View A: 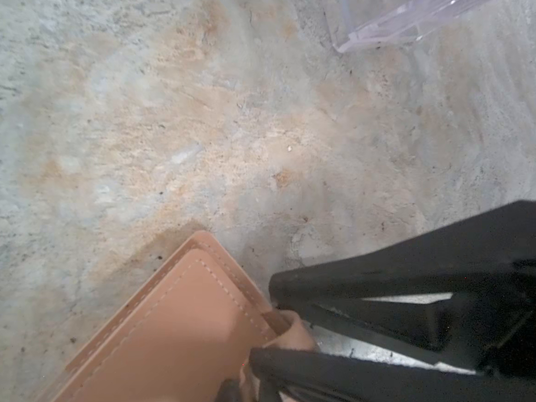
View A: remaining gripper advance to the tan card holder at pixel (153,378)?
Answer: 6 mm
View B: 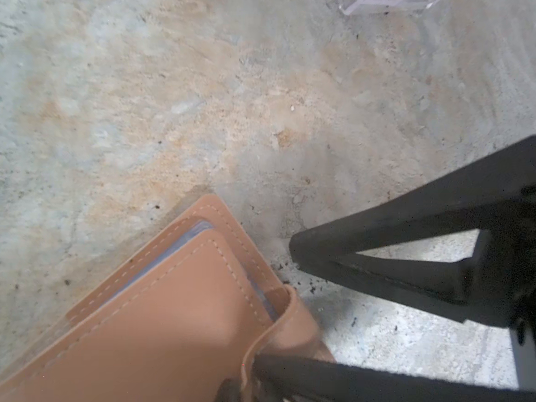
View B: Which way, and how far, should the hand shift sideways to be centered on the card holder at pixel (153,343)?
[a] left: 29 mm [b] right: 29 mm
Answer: a
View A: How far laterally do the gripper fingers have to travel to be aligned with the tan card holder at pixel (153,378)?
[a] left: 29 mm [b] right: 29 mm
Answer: a
